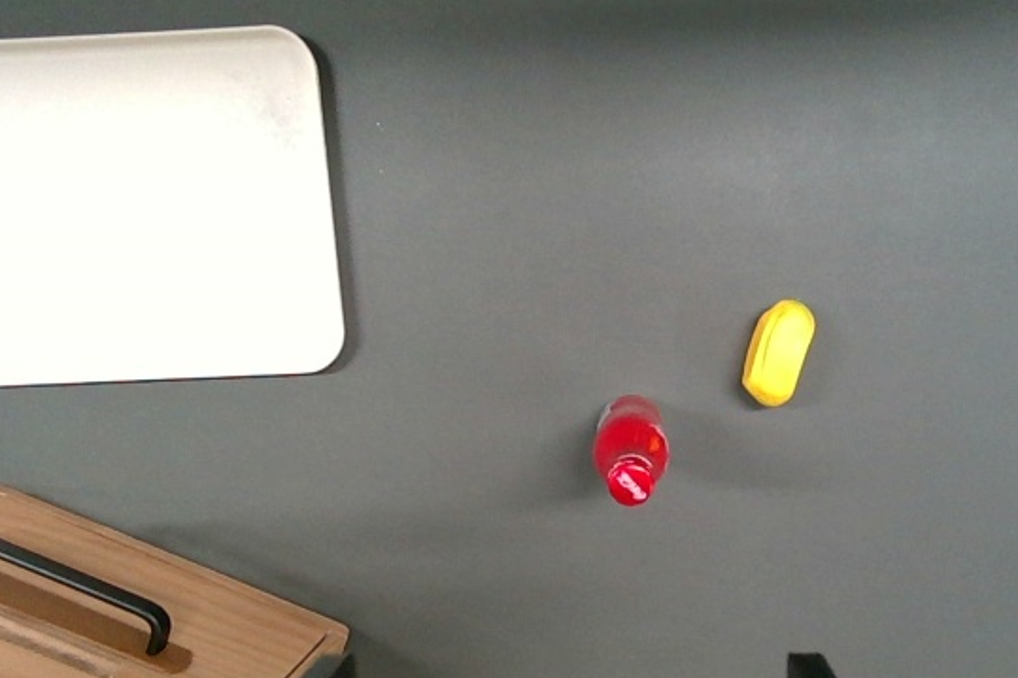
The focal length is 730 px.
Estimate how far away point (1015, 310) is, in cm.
60.5
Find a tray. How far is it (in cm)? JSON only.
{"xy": [157, 199], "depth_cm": 58.5}
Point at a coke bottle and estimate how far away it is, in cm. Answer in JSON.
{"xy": [633, 448], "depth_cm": 47.0}
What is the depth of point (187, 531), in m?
0.645
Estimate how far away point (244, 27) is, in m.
0.562
